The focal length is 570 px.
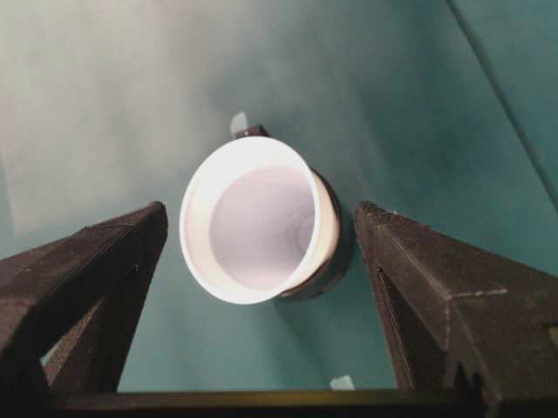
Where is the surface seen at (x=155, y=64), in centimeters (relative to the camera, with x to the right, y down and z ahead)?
(-8.7, -11.1, 41.1)

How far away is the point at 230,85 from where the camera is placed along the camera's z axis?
390 mm

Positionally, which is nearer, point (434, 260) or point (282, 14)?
point (434, 260)

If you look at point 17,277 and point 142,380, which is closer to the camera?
point 17,277

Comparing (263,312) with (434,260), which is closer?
(434,260)

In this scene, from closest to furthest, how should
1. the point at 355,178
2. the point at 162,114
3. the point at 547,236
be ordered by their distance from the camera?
1. the point at 547,236
2. the point at 355,178
3. the point at 162,114

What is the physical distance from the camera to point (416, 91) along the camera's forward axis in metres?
0.354

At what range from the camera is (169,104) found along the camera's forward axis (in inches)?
15.77

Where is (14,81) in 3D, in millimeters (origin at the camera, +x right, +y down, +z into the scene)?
(-204, -106, 442)

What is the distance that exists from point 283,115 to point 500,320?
1.011ft

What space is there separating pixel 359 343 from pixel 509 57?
195 millimetres

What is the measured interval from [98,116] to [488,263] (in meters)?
0.367

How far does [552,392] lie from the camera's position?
6.8cm

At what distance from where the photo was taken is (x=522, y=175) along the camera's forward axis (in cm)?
32.8

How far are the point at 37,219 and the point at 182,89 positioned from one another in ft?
0.463

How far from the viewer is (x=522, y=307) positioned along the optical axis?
82mm

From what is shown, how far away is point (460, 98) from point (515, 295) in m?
0.285

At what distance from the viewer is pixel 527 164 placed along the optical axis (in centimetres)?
32.8

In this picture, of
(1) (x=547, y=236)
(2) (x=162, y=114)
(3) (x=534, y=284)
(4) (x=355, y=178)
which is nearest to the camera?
(3) (x=534, y=284)

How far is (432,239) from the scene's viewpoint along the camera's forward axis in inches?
4.50

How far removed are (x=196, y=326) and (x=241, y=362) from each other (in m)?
0.038

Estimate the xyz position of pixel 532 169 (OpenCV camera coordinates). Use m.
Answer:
(0.148, -0.028, 0.327)

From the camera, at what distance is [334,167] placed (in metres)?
0.359
